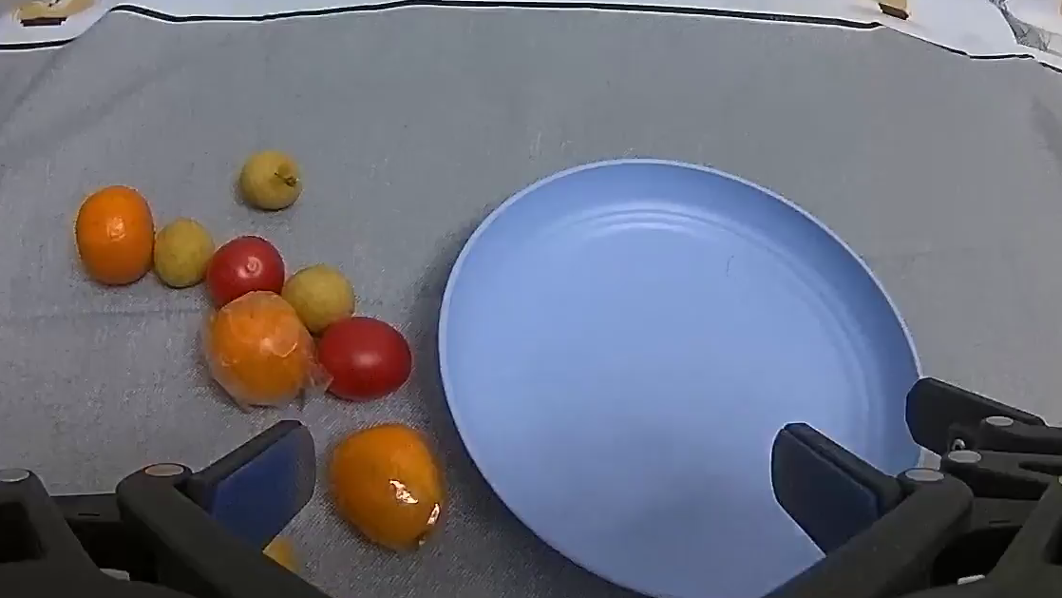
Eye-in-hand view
- Which way should I slide the crop box to centre the red fruit located at [364, 358], left or right?
- Left.
- Tearing strips off a print of this image starting at its top, which of the yellow fruit located at [321, 294] or the orange located at [385, 474] is torn away first?
- The yellow fruit.
- Which way should the wrist camera pan, right or left, to push the red fruit located at [364, 358] out of the image soonest?
- Right.
- Cutting away the image from the bottom up, is the red fruit located at [364, 358] gone before the orange located at [385, 474]?
- No.
